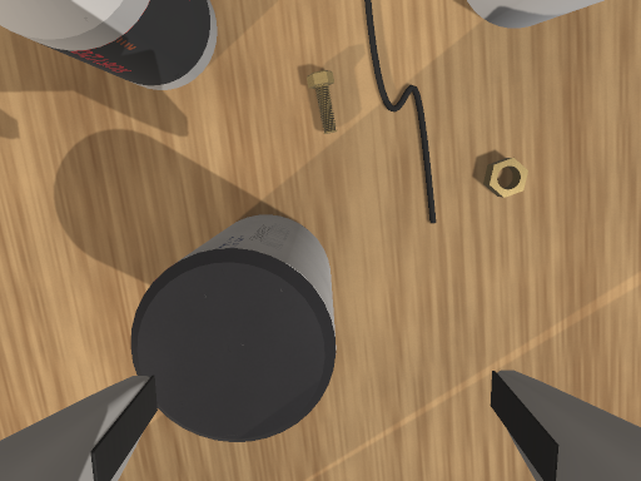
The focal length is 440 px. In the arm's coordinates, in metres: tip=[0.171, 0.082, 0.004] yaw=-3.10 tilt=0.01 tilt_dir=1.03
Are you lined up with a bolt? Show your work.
Bolt: pixel (323, 98)
Where the gripper would land: (323, 316)
Error right in the picture ≈ 0.002 m
Error up in the picture ≈ 0.087 m
Picture right, in the arm's axes = (cos(yaw), sin(yaw)) = (cos(-3.10), sin(-3.10)) = (-0.999, -0.042)
Picture up, in the arm's axes = (-sin(yaw), cos(yaw)) = (0.042, -0.999)
Move = error right · picture right + error up · picture up = 0.002 · (-0.999, -0.042) + 0.087 · (0.042, -0.999) = (0.002, -0.087) m
Target = tip + move = (0.171, 0.082) + (0.002, -0.087) = (0.173, -0.005) m
Distance to move = √(0.002² + (-0.087)²) = 0.087 m
Lined up (within 0.02 m)? 0.087 ≥ 0.02, so no
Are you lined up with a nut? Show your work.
Nut: pixel (516, 179)
Where the gripper would land: (323, 316)
Error right in the picture ≈ 0.110 m
Error up in the picture ≈ 0.042 m
Picture right, in the arm's axes = (cos(yaw), sin(yaw)) = (cos(-3.10), sin(-3.10)) = (-0.999, -0.042)
Picture up, in the arm's axes = (-sin(yaw), cos(yaw)) = (0.042, -0.999)
Move = error right · picture right + error up · picture up = 0.110 · (-0.999, -0.042) + 0.042 · (0.042, -0.999) = (-0.108, -0.047) m
Target = tip + move = (0.171, 0.082) + (-0.108, -0.047) = (0.063, 0.035) m
Distance to move = √((-0.108)² + (-0.047)²) = 0.118 m
Lined up (within 0.02 m)? 0.118 ≥ 0.02, so no
